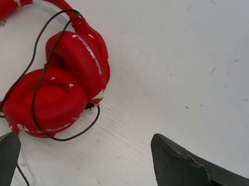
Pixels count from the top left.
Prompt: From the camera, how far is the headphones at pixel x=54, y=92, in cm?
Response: 27.1 centimeters.

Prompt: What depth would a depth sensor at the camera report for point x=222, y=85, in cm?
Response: 38.1 centimeters.

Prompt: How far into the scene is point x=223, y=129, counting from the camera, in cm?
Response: 36.6 centimeters.

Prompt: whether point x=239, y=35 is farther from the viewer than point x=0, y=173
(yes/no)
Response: Yes.

